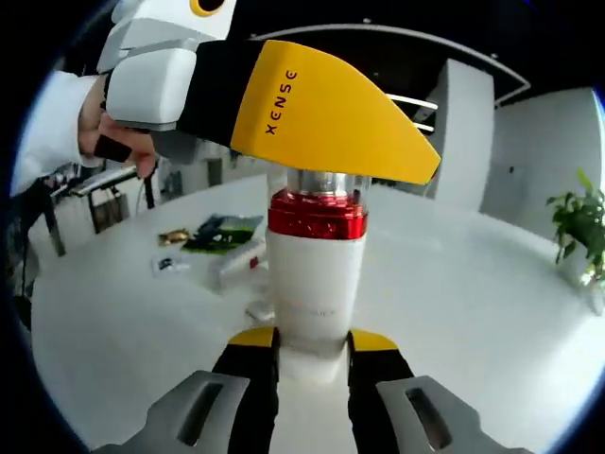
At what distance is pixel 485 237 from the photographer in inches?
17.21

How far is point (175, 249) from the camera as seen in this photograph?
0.267 m

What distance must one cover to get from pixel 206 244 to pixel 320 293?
10.92 inches

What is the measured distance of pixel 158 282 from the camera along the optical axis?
0.192 m

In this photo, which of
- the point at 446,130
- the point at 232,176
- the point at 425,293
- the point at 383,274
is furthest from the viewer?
the point at 232,176

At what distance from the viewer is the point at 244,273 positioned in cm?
22.6

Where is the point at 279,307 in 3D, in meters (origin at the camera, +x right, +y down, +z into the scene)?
(-0.016, 0.032, 0.085)

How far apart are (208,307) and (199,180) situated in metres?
3.626

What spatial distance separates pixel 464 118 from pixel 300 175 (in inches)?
117.96

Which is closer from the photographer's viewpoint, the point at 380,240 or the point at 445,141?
the point at 380,240

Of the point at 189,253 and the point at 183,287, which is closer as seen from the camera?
the point at 183,287

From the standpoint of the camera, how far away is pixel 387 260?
0.292 meters

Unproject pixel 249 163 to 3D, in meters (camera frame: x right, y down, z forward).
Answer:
(-0.895, -0.995, 2.470)

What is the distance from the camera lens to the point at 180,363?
111 mm

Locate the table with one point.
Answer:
(492, 312)

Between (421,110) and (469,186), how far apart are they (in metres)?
2.889

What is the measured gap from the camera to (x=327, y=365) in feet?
0.314

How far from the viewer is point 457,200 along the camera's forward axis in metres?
2.214
